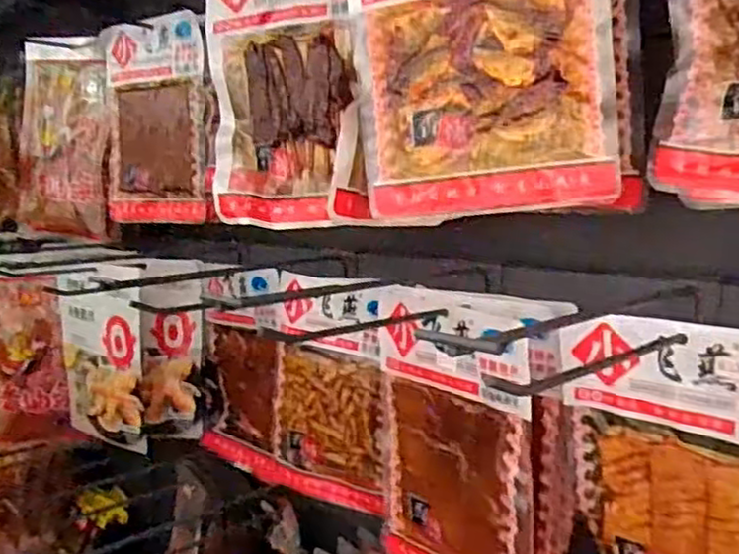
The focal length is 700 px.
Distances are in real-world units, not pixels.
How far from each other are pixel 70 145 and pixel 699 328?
0.794 meters

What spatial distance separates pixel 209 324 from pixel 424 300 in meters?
0.409

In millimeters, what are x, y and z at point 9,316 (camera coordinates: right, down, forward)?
(-514, 56, 956)

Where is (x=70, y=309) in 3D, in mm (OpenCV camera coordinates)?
(-418, 45, 942)

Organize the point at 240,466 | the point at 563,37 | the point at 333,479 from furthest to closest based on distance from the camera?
the point at 240,466 → the point at 333,479 → the point at 563,37

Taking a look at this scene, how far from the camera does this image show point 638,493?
0.533m

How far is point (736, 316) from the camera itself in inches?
19.01

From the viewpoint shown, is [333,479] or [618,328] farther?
[333,479]

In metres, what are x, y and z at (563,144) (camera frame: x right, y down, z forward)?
(0.126, -0.088, 0.465)

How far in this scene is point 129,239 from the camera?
929mm

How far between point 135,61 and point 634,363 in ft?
2.139

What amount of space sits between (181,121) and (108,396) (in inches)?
14.98

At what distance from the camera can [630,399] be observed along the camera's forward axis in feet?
1.733

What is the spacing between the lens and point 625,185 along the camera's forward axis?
0.475 m

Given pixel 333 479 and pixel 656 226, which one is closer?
pixel 656 226

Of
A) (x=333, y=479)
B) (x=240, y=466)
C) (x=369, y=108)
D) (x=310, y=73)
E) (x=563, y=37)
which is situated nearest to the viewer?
(x=563, y=37)

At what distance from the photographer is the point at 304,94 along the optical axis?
0.567 meters

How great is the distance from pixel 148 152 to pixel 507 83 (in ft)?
1.686

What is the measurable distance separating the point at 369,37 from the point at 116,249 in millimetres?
579

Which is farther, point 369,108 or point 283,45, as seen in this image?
point 283,45

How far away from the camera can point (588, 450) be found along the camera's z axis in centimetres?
55.5

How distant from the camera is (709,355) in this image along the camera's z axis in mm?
483

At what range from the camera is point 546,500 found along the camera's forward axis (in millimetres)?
579
